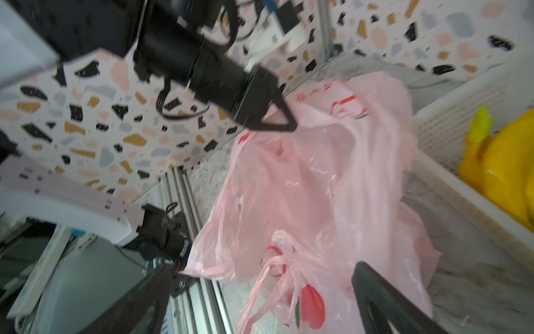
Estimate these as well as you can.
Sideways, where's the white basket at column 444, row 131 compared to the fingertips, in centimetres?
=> right by 32.2
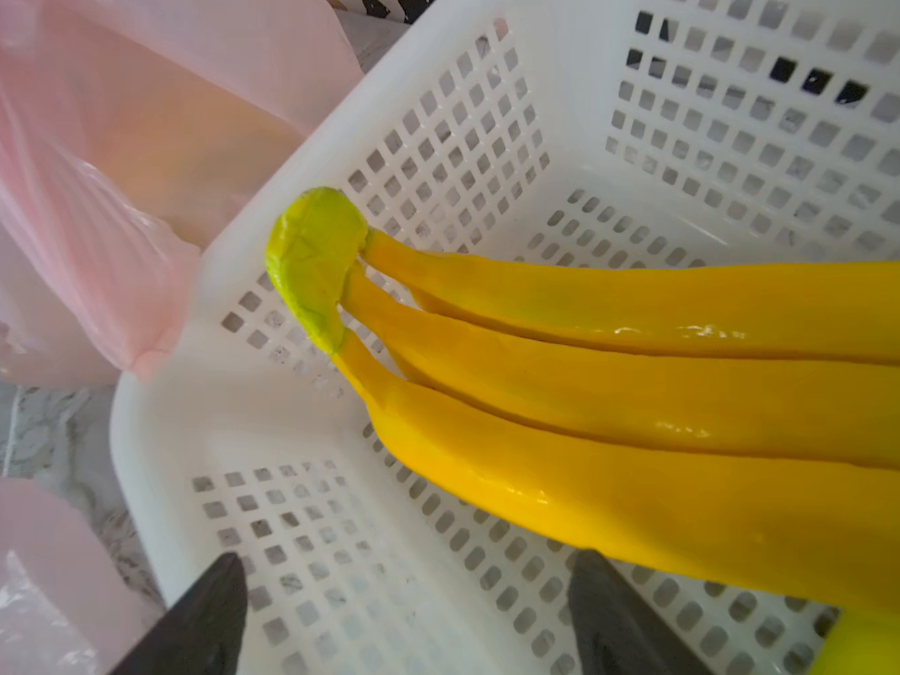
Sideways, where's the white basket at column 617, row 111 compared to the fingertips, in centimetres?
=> right by 10.0
